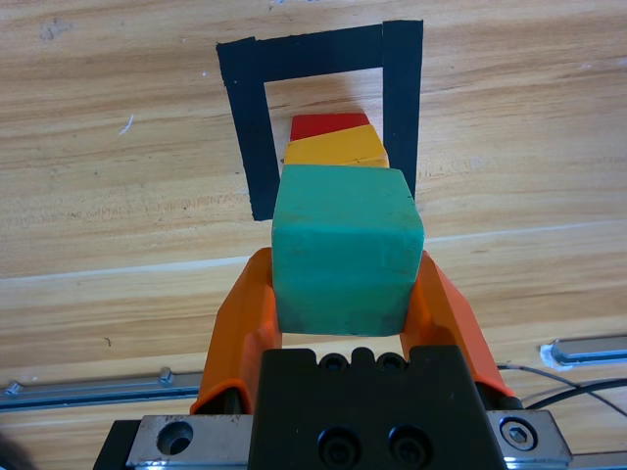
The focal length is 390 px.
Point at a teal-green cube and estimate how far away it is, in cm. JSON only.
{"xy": [347, 225], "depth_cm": 10.0}
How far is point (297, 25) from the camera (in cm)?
18.7
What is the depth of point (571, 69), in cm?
19.9
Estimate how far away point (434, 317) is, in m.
0.098
